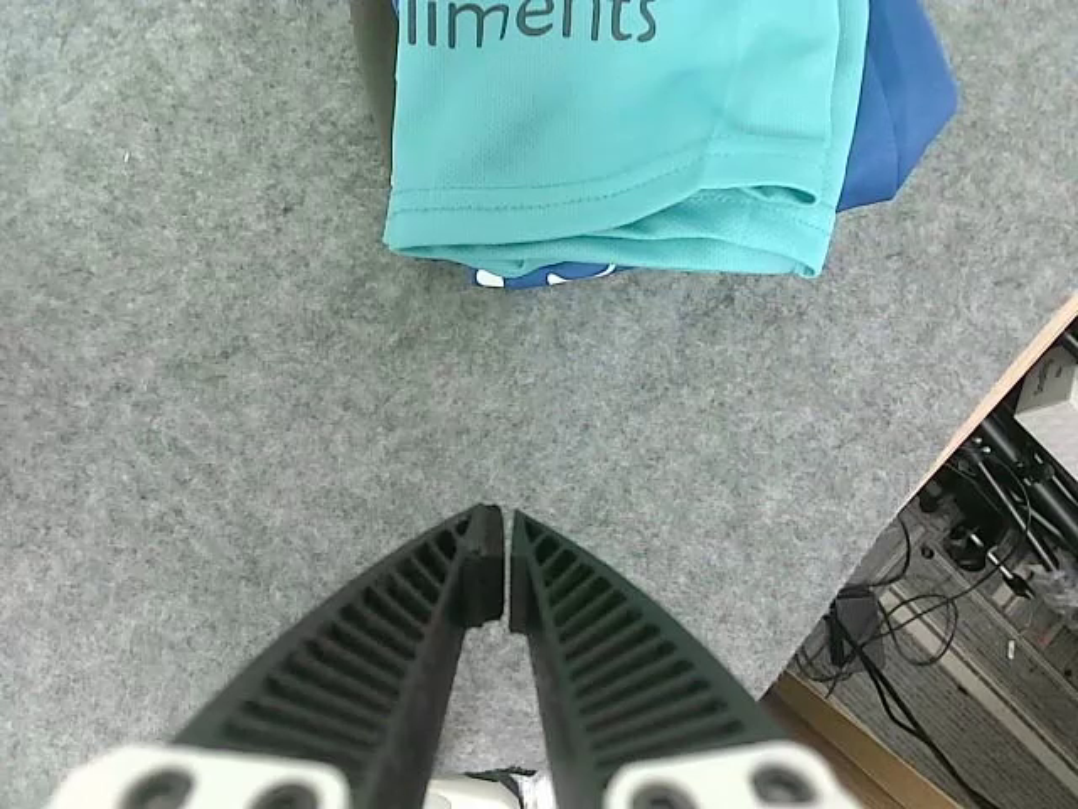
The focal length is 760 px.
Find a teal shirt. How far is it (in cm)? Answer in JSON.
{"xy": [624, 152], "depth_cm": 21.9}
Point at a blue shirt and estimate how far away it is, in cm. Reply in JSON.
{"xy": [901, 86], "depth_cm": 21.7}
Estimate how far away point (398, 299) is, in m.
0.27
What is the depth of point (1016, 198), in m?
0.30
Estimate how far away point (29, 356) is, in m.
0.26
